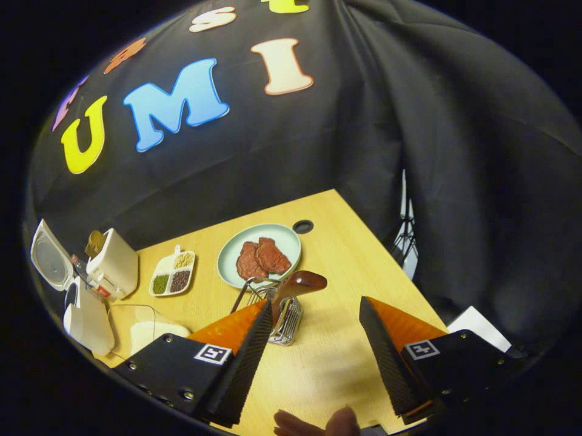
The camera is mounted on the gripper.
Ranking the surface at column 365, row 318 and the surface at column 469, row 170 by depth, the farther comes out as the surface at column 469, row 170.
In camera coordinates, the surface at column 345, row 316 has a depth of 0.275 meters.
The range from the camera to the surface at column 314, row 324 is 0.276 meters.
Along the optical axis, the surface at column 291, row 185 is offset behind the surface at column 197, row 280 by 0.263 meters.
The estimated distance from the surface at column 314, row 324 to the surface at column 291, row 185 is 0.524 meters.
